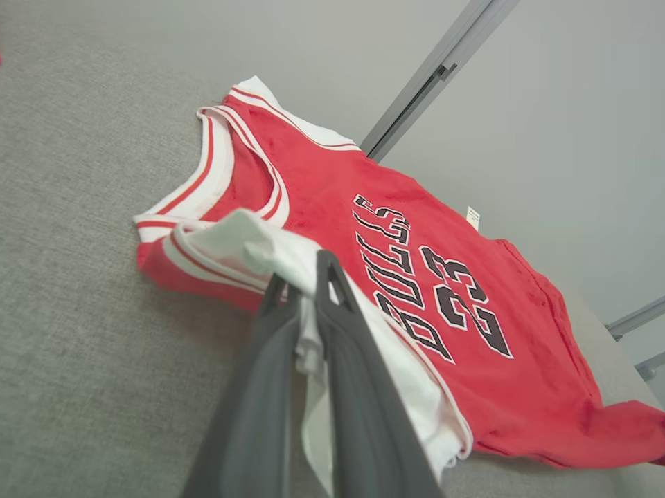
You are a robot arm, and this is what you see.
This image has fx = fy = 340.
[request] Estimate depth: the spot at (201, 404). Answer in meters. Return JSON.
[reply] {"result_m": 0.138}
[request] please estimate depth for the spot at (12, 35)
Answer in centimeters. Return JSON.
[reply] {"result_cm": 20.5}
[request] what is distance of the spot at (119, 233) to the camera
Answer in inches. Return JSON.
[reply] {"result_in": 6.3}
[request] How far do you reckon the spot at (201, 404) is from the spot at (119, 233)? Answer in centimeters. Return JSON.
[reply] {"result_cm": 9.1}
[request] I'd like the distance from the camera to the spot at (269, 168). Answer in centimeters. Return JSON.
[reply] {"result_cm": 25.7}
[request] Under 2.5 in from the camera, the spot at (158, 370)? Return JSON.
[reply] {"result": false}
